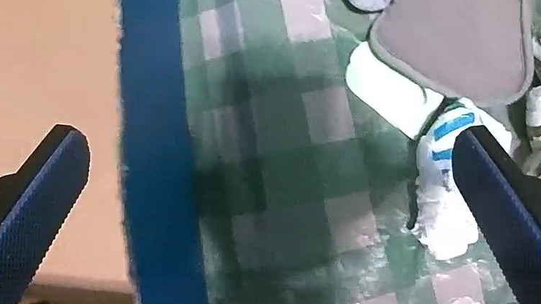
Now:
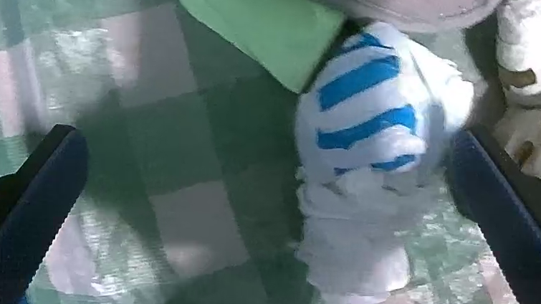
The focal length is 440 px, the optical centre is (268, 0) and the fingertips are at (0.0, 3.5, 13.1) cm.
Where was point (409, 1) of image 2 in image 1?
[478, 89]
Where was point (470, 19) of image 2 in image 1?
[510, 99]
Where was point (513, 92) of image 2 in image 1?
[534, 140]
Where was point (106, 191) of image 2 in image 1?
[296, 197]
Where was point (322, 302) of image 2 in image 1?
[423, 269]
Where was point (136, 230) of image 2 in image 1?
[312, 222]
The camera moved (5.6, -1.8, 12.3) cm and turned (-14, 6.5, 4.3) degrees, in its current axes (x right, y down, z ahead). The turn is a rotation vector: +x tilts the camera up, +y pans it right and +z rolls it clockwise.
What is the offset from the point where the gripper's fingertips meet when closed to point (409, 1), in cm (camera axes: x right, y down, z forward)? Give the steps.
Same point in image 1: (478, 89)
Lens distortion: too large to triangulate
Depth ≈ 14.6 cm
Right of the camera ≈ 4.9 cm
Down from the camera ≈ 0.0 cm
Offset = (right, down, depth) - fingertips = (4.9, 0.0, 14.6) - (0.0, 3.5, 13.1) = (4.9, -3.5, 1.5) cm
Would the fingertips close on that exact spot? no
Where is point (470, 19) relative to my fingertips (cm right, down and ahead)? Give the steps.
Same point in image 1: (510, 99)
Lens distortion: too large to triangulate
Depth ≈ 14.6 cm
Right of the camera ≈ 7.3 cm
Down from the camera ≈ 0.7 cm
Offset = (right, down, depth) - fingertips = (7.3, 0.7, 14.6) - (0.0, 3.5, 13.1) = (7.3, -2.8, 1.5) cm
Would the fingertips close on that exact spot? no
